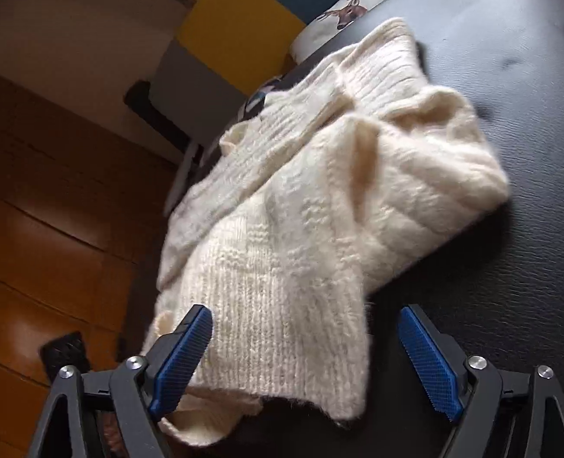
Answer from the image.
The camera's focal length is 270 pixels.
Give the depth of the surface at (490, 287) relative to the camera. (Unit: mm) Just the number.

84

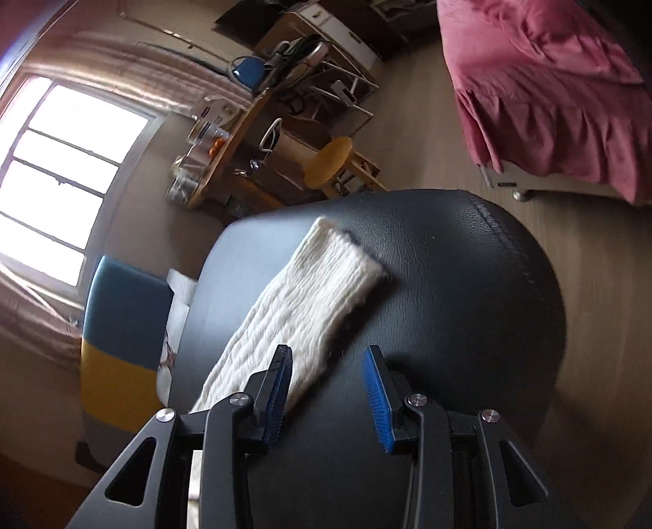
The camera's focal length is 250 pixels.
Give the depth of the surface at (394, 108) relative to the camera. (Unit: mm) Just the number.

1041

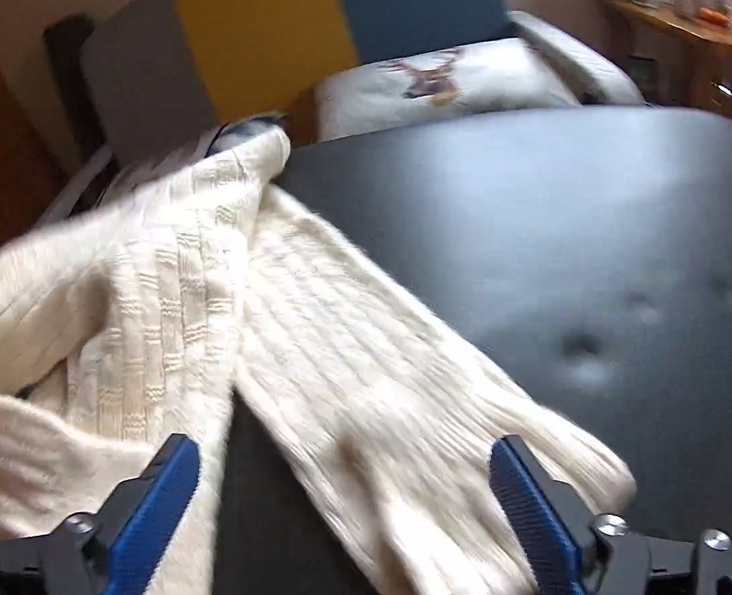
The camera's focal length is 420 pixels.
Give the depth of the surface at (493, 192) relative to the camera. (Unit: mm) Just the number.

362

